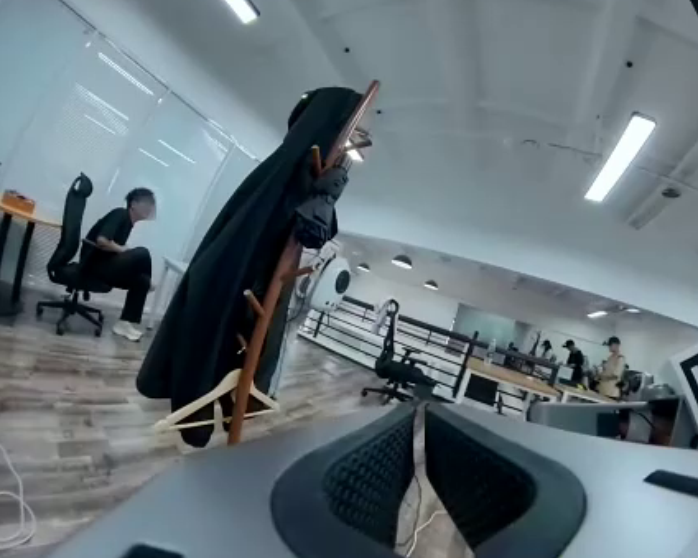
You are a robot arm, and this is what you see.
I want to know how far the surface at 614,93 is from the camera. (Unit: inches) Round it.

about 47 in

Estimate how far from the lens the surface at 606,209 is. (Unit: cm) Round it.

about 250 cm

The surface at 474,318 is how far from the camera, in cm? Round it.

about 507 cm

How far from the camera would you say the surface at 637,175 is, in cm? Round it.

about 165 cm

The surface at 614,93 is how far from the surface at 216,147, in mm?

about 4675 mm

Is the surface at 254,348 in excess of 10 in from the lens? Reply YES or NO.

YES

